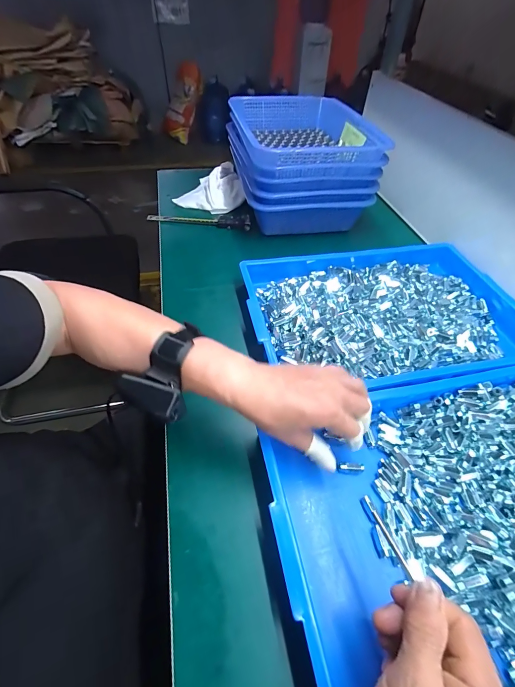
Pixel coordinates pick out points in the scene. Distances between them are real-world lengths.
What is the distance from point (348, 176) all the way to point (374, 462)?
50.8cm

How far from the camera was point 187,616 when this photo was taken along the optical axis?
0.289 m

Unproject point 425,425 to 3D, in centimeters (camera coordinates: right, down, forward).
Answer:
(20.7, 10.1, 39.8)

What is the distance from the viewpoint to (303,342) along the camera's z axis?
458 mm

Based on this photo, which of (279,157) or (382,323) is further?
(279,157)

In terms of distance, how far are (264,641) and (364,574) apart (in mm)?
109

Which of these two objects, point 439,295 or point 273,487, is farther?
point 439,295

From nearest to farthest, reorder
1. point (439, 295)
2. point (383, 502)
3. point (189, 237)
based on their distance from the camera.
point (383, 502) → point (439, 295) → point (189, 237)

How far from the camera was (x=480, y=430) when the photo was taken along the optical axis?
1.263ft

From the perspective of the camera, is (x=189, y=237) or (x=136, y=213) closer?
(x=189, y=237)

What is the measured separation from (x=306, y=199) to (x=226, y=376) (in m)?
0.466

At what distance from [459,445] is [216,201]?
67.2 centimetres

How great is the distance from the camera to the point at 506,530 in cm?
32.3

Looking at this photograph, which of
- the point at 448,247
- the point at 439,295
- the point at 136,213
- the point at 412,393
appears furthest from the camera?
the point at 136,213

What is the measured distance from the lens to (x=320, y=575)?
0.307m

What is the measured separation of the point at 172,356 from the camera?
31.6cm

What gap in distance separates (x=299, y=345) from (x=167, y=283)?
283 mm

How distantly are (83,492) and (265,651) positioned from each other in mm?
236

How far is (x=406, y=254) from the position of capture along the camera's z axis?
61.7cm

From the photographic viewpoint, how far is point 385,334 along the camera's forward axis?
45.7 cm

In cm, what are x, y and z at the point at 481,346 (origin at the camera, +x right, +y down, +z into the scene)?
(33.9, 0.5, 48.9)

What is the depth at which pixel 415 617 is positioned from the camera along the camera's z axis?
8.45 inches

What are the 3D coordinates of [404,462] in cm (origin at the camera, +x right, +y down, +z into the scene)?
(16.9, 13.7, 37.0)
